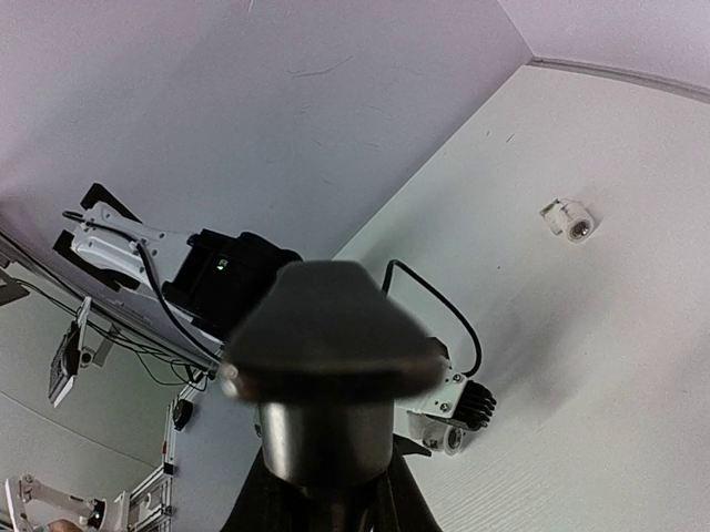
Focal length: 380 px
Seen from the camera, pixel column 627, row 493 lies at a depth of 9 inches.
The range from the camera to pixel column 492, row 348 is 16 inches.
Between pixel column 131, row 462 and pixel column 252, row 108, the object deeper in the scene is pixel column 131, row 462.
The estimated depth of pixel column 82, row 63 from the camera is 20 inches.
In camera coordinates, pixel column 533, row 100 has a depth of 23 inches.
